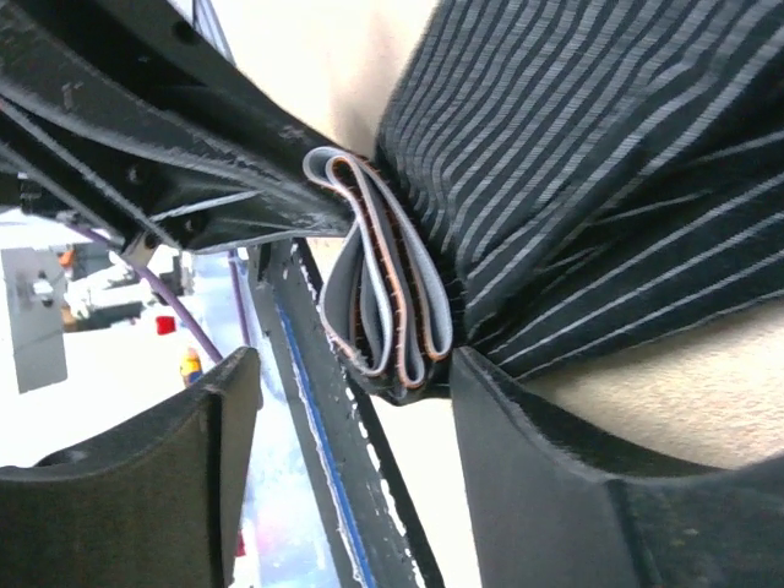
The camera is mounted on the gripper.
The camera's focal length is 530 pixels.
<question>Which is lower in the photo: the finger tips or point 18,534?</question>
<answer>point 18,534</answer>
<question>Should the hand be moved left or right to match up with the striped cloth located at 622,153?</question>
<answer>right</answer>
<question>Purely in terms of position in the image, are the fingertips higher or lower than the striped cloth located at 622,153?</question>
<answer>lower</answer>
